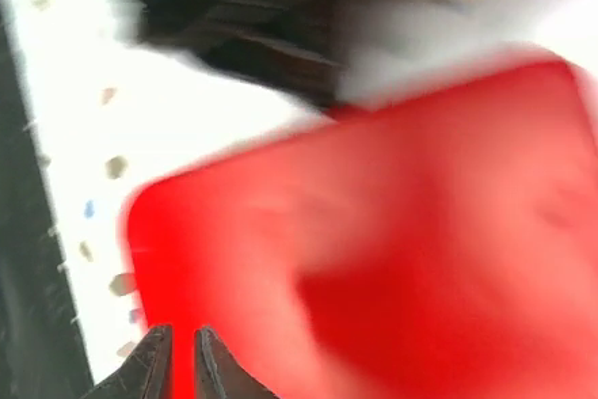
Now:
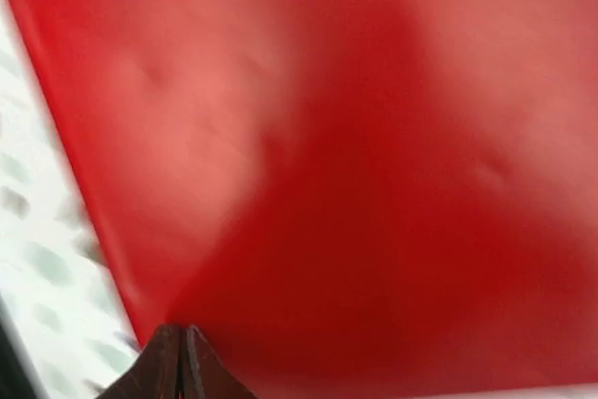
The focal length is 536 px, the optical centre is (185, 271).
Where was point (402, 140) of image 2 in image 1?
out of view
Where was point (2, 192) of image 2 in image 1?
hidden
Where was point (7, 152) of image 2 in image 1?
hidden
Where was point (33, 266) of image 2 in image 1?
out of view
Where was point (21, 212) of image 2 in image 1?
out of view
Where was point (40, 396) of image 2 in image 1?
out of view
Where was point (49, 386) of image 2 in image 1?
out of view
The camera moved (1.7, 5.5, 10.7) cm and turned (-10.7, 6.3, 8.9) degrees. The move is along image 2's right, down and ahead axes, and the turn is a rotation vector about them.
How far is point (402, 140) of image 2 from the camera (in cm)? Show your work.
In image 1: out of view, so can't triangulate
Depth ≈ 13.7 cm
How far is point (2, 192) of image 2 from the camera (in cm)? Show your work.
In image 1: hidden, so can't triangulate
Depth ≈ 22.9 cm
